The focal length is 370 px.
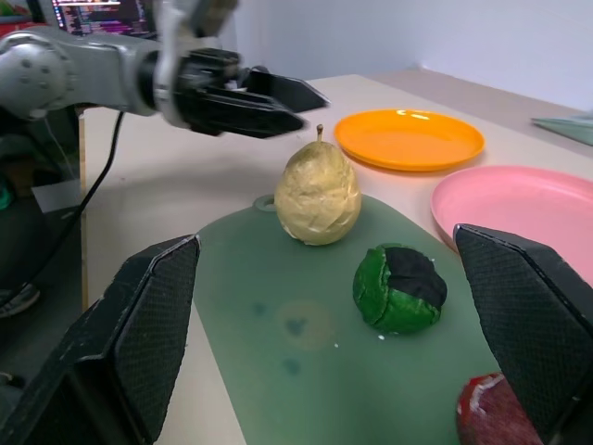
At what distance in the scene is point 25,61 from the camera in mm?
271

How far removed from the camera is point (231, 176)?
0.44 meters

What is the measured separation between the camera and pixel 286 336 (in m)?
0.24

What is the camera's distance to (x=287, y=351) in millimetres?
233

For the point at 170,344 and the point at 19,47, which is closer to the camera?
the point at 170,344

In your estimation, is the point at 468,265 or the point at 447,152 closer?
the point at 468,265

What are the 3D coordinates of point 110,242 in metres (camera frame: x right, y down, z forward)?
(-0.167, 0.019, 0.337)

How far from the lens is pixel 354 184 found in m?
0.30

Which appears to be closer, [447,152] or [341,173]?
[341,173]

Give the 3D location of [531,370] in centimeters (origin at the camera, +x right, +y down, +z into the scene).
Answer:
(4.7, 2.9, 7.1)

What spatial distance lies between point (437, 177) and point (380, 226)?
0.14 metres

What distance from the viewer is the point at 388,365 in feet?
0.73

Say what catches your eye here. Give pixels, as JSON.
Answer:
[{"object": "lit computer monitor", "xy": [97, 14]}]

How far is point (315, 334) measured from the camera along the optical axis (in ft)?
0.80

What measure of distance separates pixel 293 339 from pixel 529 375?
181 millimetres

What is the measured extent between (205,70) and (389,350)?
0.764ft

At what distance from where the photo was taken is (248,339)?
0.24 meters

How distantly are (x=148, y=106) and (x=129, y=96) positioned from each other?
0.02 meters
